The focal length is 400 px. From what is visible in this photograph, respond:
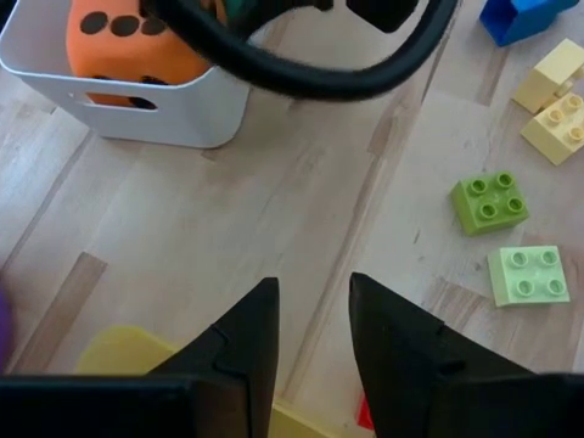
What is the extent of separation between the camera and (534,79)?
25.5 cm

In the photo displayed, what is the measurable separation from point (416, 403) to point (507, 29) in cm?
29.6

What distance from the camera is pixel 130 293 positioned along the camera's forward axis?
0.841ft

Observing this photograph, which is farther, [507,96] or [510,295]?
[507,96]

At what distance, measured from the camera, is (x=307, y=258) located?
0.255 metres

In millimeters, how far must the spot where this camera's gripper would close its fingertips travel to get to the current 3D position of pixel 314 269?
144

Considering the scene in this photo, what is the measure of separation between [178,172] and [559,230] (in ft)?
0.832

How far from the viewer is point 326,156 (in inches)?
10.89

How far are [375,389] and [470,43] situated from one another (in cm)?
29.3

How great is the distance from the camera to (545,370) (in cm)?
22.4

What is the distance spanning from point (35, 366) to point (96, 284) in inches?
2.50

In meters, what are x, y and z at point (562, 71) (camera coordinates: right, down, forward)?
(0.166, -0.091, 0.247)

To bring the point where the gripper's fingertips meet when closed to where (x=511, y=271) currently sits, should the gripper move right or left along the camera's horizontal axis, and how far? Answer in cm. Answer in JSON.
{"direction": "right", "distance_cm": 11.7}

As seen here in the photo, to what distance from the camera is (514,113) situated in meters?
0.276

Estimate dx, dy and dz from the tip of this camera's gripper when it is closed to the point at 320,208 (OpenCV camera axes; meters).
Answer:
(0.013, -0.027, 0.155)

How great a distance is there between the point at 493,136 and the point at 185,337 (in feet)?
0.799

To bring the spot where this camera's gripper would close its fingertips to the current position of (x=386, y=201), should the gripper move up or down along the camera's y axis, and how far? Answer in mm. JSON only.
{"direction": "up", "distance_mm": 32}

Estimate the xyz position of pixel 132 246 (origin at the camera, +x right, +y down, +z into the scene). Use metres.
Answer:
(-0.110, 0.019, 0.267)

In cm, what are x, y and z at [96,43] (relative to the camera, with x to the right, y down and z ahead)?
(-11.0, -9.9, 21.6)

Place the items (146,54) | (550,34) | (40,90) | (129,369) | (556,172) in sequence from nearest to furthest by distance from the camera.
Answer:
(129,369) → (146,54) → (40,90) → (556,172) → (550,34)

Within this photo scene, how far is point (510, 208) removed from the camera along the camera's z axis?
0.231 meters

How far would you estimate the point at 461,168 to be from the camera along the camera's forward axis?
0.266 metres

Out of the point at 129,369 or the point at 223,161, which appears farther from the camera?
the point at 223,161

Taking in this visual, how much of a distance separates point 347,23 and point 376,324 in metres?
0.289

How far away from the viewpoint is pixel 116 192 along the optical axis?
0.922 ft

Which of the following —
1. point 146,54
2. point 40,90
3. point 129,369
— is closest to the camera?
point 129,369
